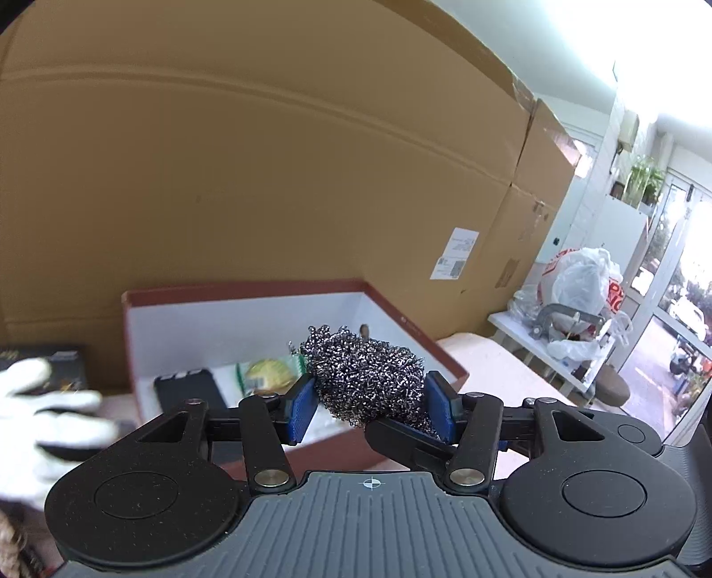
Point to the yellow-green packet. (266, 373)
Measure how much further back the point at (560, 113) is relative to the point at (355, 490). [millimetres] Say it as you would aloud. one thousand nine hundred twenty-four millimetres
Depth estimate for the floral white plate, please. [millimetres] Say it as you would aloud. not in the image
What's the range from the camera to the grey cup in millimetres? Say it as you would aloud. not in the image
whats closer to the camera the point at (304, 269) or the point at (304, 203) the point at (304, 203)
